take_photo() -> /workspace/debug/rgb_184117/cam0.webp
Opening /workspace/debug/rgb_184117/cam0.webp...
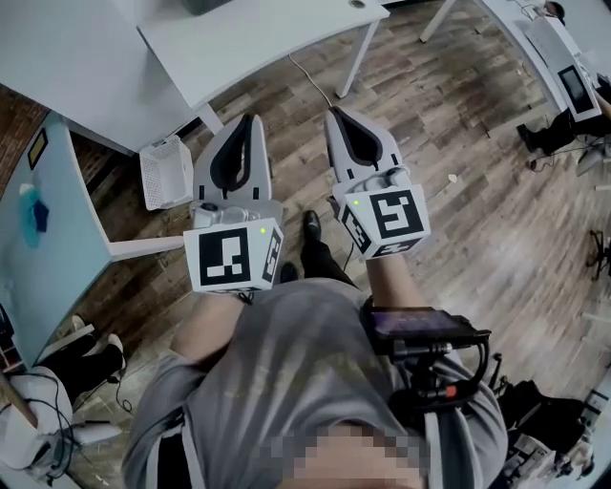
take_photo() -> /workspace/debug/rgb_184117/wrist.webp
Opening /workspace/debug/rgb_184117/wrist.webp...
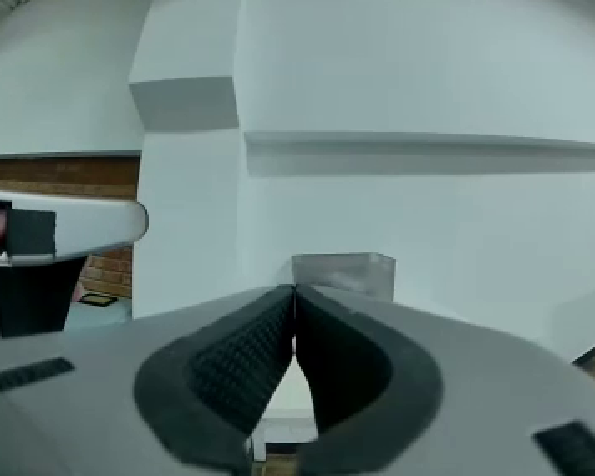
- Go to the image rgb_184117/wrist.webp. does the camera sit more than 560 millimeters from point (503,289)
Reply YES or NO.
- YES
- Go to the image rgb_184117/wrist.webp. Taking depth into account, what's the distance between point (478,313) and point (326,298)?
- 1330 millimeters
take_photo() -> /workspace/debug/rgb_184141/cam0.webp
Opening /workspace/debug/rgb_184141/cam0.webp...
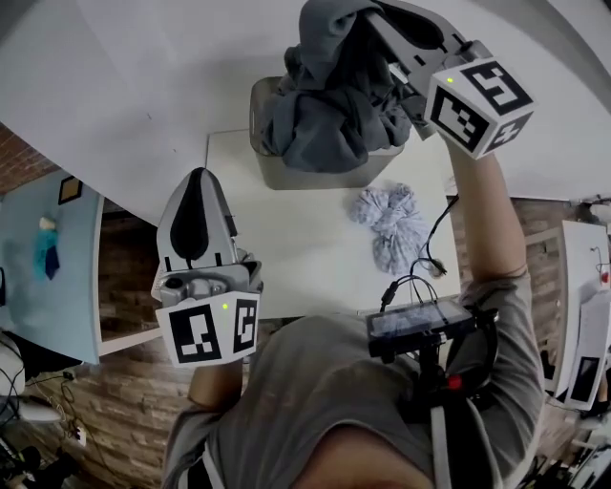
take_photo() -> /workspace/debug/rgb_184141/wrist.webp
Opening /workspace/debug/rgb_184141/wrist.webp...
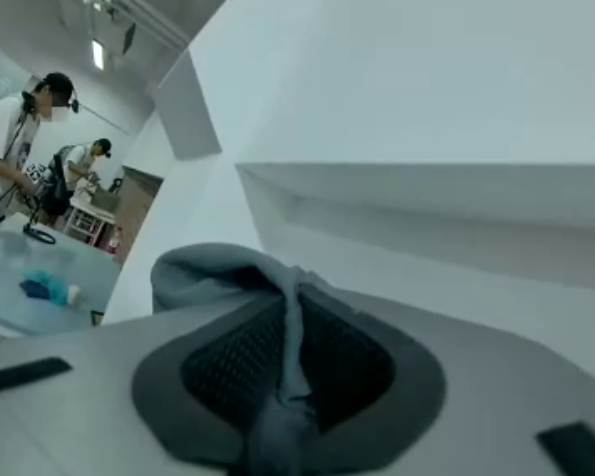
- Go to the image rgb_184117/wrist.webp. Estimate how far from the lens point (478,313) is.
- 1079 millimeters
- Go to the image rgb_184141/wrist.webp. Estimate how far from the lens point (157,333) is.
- 76 millimeters
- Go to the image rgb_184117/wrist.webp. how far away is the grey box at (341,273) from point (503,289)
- 849 millimeters
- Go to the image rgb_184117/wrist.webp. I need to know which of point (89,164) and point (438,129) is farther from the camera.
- point (89,164)
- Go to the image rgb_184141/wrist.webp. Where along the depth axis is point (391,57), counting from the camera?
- 227 millimeters
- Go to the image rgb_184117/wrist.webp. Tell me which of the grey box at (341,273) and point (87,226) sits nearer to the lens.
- point (87,226)
